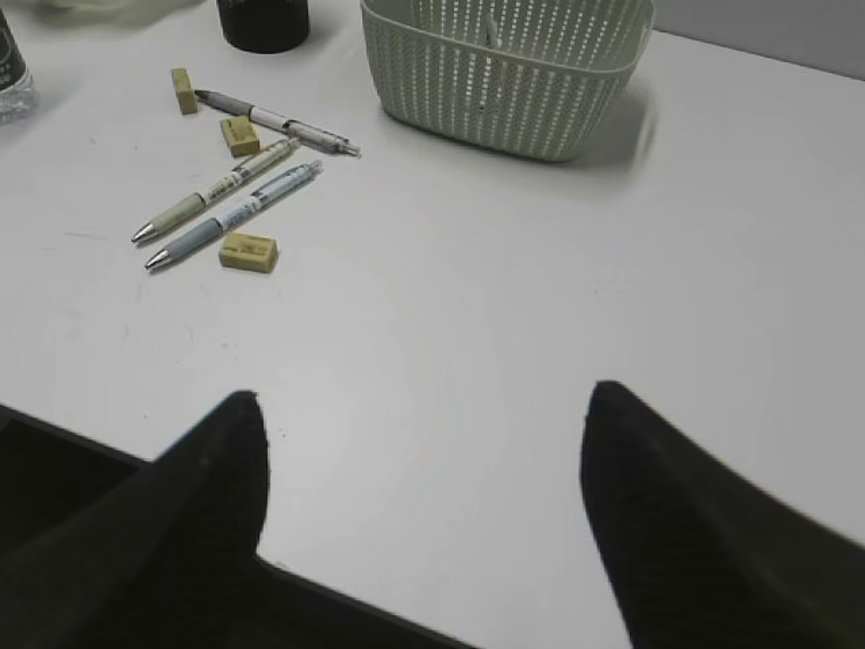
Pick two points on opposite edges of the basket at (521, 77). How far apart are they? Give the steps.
Physical size ≈ 18.8 cm
Edge pixels: (373, 80), (627, 80)
Size in the image = 627 - 373 = 254 px
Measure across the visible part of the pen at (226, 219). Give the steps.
Physical size ≈ 14.2 cm
Edge pixels: (149, 268), (319, 162)
Size in the image = √((319 - 149)² + (268 - 162)²) = 200 px
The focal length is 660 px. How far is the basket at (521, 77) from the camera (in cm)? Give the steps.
Distance from the camera = focal length × physical size / size in the image = 660 × 18.8 / 254 = 48.9 cm
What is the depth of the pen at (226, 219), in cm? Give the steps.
Distance from the camera = focal length × physical size / size in the image = 660 × 14.2 / 200 = 46.9 cm
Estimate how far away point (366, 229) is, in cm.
46.1
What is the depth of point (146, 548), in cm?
7.3
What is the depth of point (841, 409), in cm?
39.4
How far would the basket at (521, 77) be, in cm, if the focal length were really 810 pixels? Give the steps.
Distance from the camera = focal length × physical size / size in the image = 810 × 18.8 / 254 = 60.0 cm
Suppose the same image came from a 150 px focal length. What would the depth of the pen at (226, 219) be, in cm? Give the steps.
Distance from the camera = focal length × physical size / size in the image = 150 × 14.2 / 200 = 10.7 cm
